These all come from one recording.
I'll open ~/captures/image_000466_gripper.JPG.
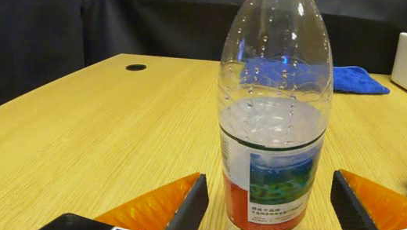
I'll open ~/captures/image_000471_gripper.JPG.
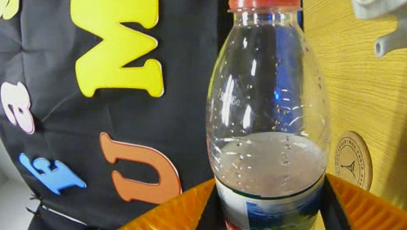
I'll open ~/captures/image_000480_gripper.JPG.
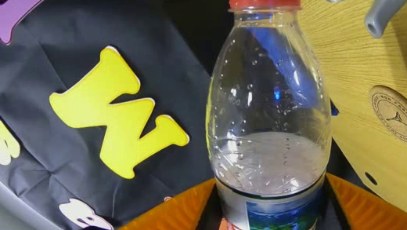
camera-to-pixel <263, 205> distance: 10.2 centimeters
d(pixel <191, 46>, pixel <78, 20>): 32.7 centimeters
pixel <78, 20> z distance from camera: 55.7 centimeters
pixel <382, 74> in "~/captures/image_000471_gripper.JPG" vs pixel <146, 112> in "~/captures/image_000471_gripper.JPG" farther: pixel <146, 112> in "~/captures/image_000471_gripper.JPG"
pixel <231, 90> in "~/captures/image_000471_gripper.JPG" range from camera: 9.5 centimeters
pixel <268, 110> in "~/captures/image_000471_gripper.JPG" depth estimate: 9.1 centimeters
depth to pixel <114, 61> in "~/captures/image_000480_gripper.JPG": 59.4 centimeters
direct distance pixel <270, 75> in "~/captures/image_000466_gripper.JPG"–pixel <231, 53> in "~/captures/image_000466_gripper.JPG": 2.1 centimeters
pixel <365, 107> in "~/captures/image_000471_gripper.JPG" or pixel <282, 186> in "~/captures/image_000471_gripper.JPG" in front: pixel <282, 186> in "~/captures/image_000471_gripper.JPG"
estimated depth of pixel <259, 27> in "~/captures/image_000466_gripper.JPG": 9.3 centimeters
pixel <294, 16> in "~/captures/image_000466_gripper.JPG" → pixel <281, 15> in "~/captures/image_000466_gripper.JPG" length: 0.6 centimeters
